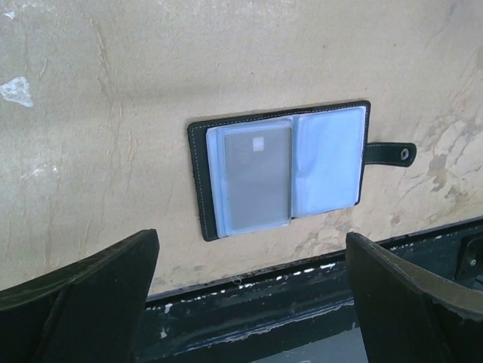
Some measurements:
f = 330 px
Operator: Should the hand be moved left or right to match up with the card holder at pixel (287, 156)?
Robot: right
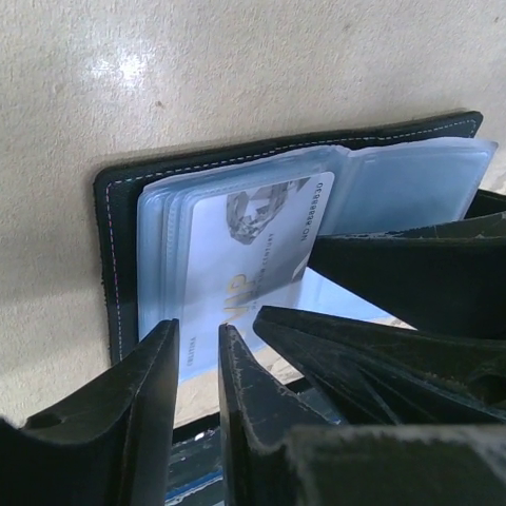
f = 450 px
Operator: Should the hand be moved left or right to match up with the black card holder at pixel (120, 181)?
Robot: left
